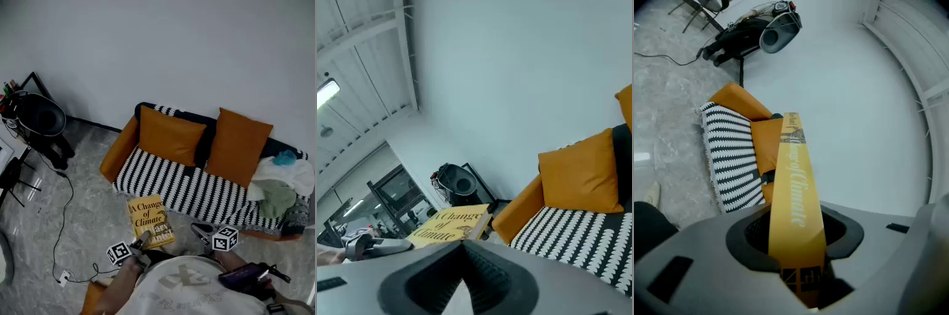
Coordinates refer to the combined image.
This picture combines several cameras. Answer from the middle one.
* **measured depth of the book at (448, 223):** 0.27 m
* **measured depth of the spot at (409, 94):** 2.26 m
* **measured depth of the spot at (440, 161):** 2.53 m
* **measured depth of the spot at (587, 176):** 0.50 m
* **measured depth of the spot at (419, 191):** 2.57 m
